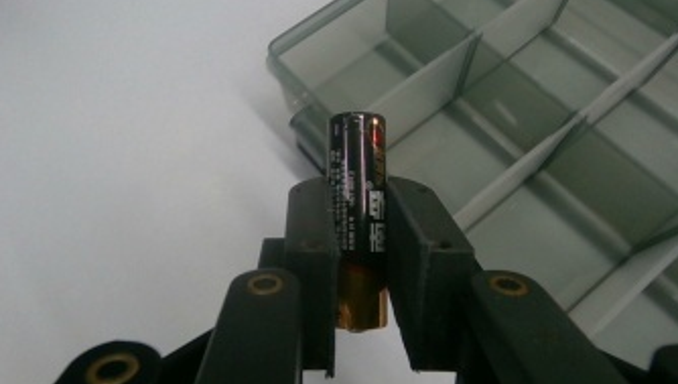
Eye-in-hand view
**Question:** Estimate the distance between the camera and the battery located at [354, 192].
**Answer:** 10.0 centimetres

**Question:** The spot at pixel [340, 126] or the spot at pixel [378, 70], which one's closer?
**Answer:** the spot at pixel [340, 126]

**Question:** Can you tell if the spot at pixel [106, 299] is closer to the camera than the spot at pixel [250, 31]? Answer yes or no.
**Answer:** yes

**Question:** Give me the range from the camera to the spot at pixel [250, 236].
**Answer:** 18.6 centimetres

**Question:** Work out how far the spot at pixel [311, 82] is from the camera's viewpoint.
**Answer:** 21.0 centimetres

